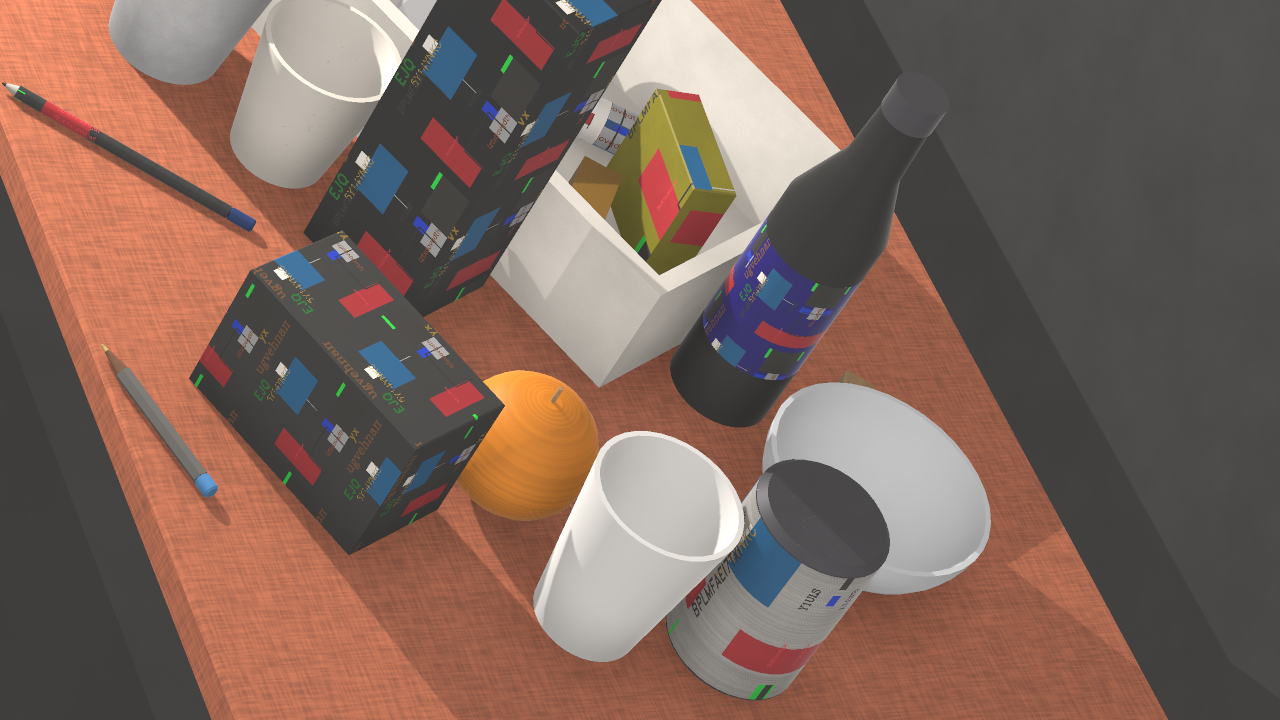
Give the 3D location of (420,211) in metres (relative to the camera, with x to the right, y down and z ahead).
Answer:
(-0.112, -0.076, 2.076)

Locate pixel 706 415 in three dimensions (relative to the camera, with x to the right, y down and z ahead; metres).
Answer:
(0.036, 0.030, 2.177)

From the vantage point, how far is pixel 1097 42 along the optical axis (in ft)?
8.19

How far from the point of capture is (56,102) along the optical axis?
6.934 feet

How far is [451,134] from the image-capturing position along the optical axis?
2.04 meters

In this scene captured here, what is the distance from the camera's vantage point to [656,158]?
2.22 meters

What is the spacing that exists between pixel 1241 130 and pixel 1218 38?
5.9 cm

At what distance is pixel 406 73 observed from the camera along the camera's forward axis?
80.68 inches

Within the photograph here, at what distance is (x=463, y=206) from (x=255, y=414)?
0.16 m

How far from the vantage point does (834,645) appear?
6.905ft

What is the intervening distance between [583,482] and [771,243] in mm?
174

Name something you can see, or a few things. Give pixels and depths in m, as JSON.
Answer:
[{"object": "box", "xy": [345, 391], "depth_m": 1.955}, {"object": "bottle", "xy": [804, 264], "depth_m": 2.101}]

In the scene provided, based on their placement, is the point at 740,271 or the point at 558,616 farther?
the point at 740,271

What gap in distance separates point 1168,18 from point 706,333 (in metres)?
0.44

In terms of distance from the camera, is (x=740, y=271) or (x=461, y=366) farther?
(x=740, y=271)

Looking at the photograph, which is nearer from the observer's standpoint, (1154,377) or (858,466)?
(858,466)

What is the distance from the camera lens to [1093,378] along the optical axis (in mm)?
2502

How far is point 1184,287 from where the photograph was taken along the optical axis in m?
2.43
